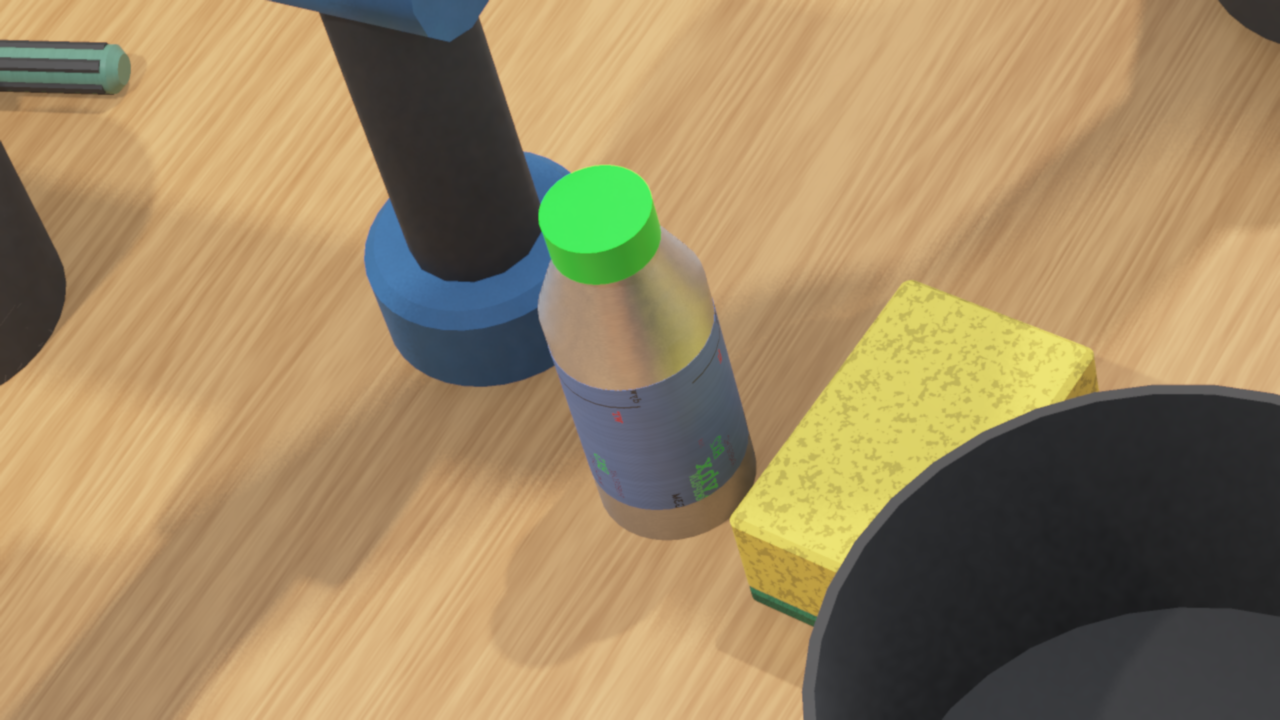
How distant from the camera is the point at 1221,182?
3.237 feet

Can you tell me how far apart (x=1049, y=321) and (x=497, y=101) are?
173 millimetres

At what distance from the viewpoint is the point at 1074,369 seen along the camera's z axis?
90.6 cm

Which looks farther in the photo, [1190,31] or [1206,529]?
[1190,31]

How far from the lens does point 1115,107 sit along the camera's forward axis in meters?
1.013

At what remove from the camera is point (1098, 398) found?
0.828m

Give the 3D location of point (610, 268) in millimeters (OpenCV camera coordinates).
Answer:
(-8, -24, 864)

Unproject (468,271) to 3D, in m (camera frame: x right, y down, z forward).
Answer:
(-0.050, -0.026, 0.968)

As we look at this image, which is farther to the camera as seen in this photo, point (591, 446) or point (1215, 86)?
point (1215, 86)

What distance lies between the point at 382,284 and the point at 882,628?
21.6 centimetres

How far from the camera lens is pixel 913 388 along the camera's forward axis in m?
0.912

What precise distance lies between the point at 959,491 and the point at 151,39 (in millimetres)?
395

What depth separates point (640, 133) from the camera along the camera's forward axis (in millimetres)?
1044

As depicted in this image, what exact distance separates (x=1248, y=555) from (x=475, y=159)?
0.240m

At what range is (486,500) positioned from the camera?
966 mm

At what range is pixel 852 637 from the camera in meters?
0.822
